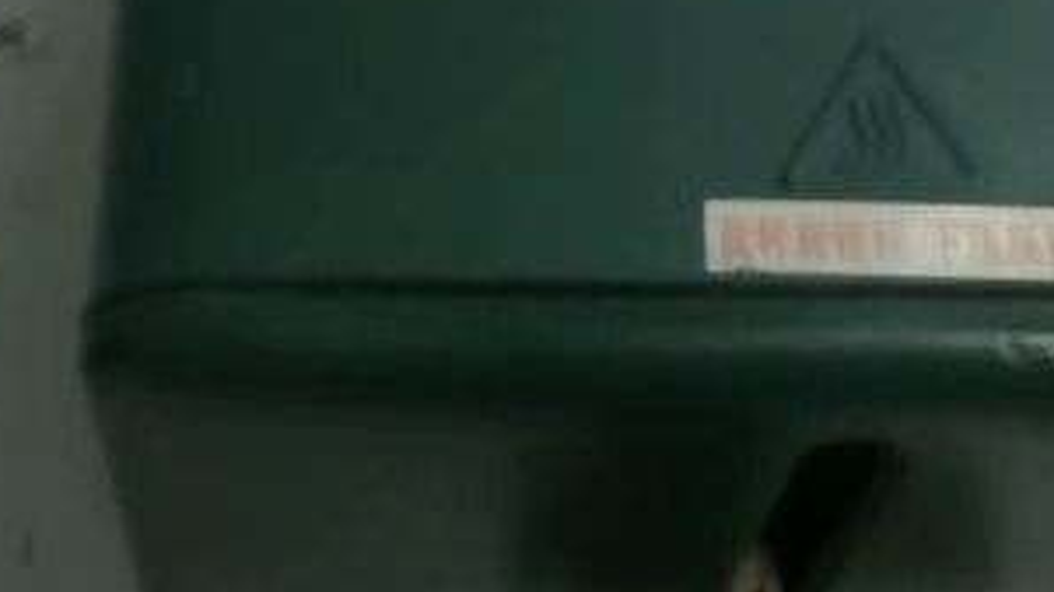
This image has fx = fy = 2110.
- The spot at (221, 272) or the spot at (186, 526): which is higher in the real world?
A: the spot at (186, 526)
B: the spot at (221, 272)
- B: the spot at (221, 272)
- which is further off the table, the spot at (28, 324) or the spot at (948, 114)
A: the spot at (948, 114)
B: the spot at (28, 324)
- A: the spot at (948, 114)
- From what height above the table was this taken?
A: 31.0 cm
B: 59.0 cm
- A: 31.0 cm
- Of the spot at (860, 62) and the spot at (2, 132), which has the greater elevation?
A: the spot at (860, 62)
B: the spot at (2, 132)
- A: the spot at (860, 62)
